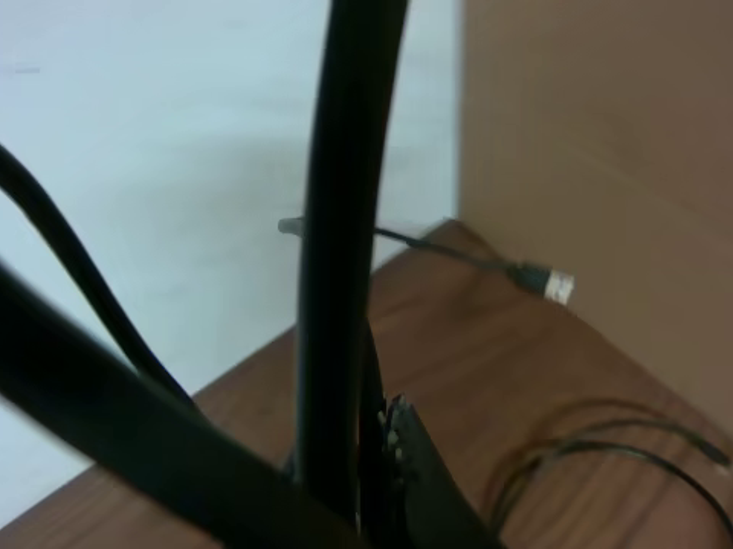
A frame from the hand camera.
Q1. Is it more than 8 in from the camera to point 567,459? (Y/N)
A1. Y

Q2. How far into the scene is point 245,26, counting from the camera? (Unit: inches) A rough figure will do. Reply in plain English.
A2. Close to 11 in.

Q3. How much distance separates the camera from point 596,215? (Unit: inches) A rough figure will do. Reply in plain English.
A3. Its depth is about 15 in.

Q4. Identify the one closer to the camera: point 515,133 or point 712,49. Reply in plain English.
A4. Point 712,49 is closer.

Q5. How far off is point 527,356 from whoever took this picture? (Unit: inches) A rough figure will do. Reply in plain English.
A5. It's about 18 in away.

